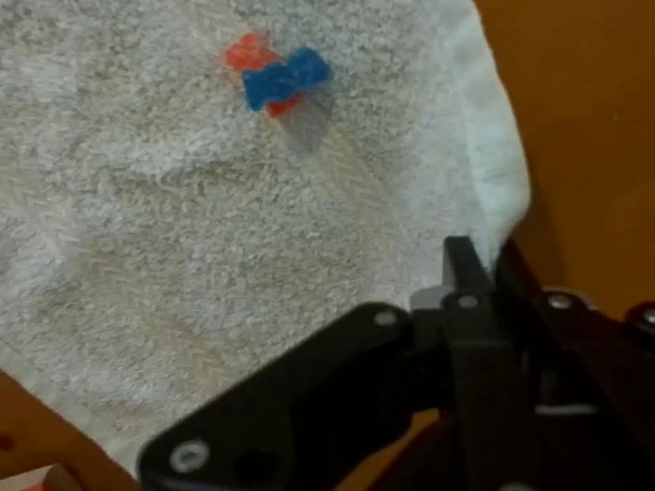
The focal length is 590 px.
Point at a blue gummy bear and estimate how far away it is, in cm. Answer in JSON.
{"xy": [288, 78], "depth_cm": 18.9}
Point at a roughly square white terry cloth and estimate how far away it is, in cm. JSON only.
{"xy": [132, 228], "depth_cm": 21.1}
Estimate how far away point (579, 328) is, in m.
0.117
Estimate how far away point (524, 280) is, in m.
0.142
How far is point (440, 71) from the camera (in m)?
0.187
